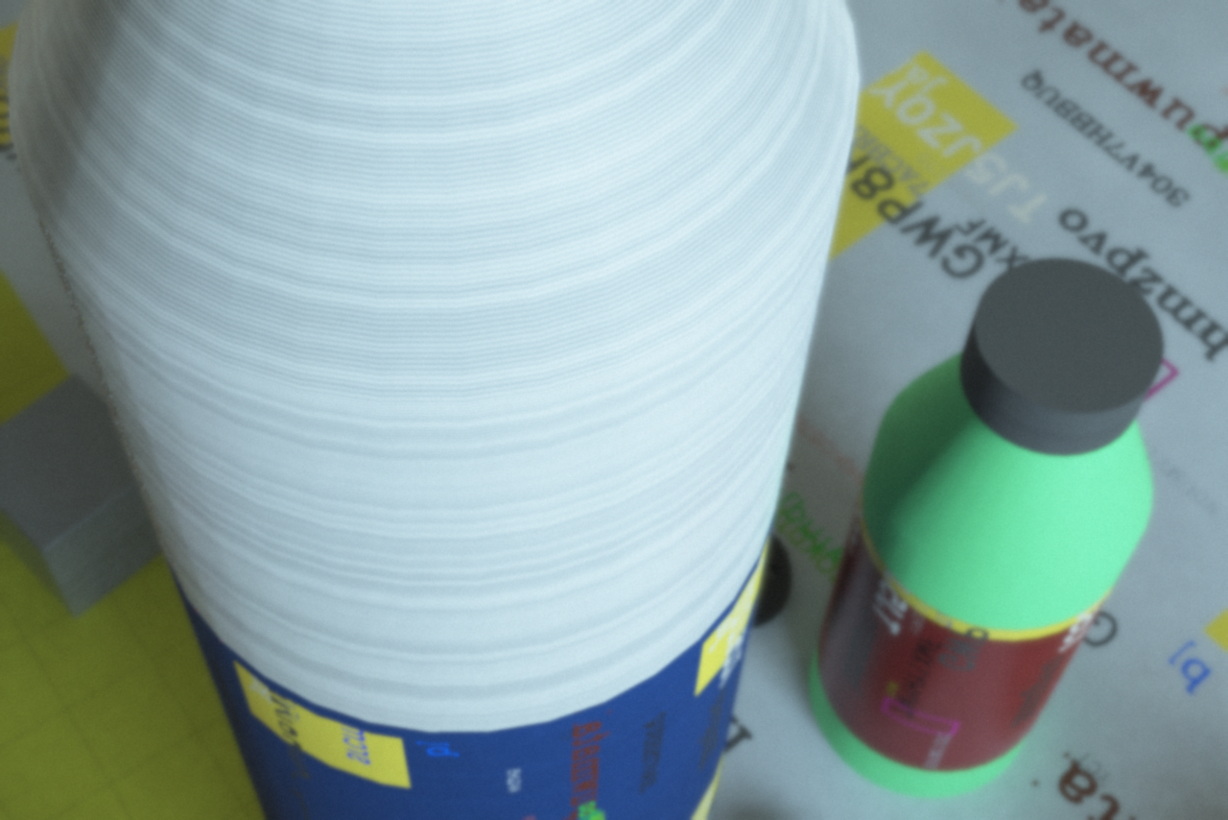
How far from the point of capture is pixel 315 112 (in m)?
0.15

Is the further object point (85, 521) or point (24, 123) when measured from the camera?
point (85, 521)

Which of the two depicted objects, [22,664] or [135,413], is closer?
[135,413]

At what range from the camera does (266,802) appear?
0.30 meters

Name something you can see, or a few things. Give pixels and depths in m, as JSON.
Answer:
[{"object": "bottle", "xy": [989, 530], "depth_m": 0.307}]

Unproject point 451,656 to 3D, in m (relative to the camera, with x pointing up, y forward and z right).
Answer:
(-0.029, 0.214, -0.019)

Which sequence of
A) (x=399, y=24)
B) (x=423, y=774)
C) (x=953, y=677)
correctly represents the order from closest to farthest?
1. (x=399, y=24)
2. (x=423, y=774)
3. (x=953, y=677)

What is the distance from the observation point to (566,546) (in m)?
0.20

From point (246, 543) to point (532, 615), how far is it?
0.03m

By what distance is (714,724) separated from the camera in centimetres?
28.4

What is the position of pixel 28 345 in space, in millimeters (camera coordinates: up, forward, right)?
(16, 449, -143)

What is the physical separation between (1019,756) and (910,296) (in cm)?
12.4

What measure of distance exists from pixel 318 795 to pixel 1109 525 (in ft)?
0.45

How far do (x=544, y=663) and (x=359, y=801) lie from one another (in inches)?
2.22

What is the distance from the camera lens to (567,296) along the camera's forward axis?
165 millimetres

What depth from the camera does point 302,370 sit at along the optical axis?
0.17 meters

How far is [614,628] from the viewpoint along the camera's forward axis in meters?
0.22

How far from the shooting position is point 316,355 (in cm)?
16.6
